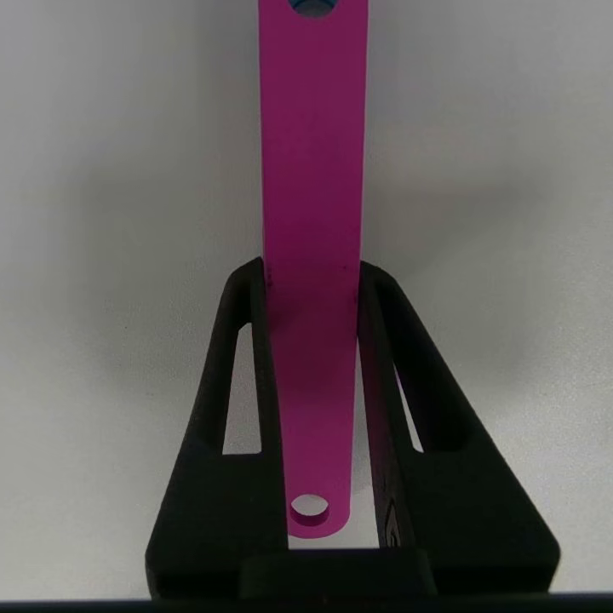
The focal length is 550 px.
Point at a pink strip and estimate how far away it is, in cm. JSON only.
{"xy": [313, 48], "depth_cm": 9.4}
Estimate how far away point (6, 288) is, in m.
0.135
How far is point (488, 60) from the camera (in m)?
0.109
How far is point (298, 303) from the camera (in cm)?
11.1
